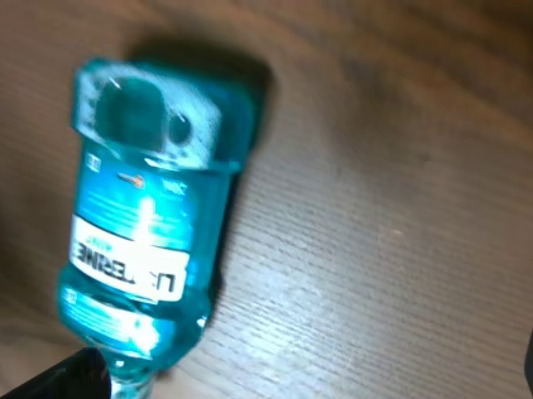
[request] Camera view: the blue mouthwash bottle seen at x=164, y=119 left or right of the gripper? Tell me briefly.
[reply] Hmm, left.
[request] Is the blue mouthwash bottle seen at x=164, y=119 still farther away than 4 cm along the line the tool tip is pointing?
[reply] Yes.
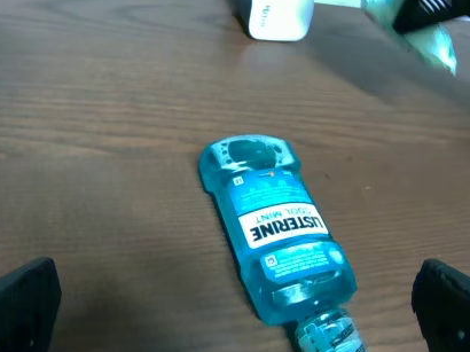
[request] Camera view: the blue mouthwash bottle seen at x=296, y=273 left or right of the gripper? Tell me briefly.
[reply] Hmm, right.
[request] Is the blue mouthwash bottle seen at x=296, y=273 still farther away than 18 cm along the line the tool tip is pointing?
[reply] No.
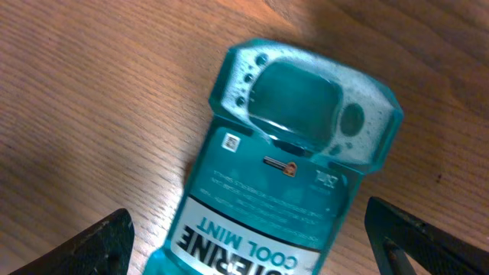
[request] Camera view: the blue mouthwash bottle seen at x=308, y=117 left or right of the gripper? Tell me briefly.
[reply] Hmm, right.
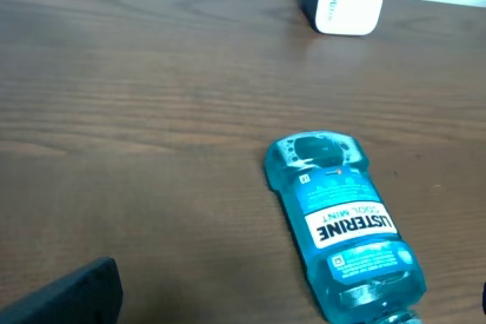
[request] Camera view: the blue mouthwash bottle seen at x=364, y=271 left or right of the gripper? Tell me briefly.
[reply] Hmm, right.
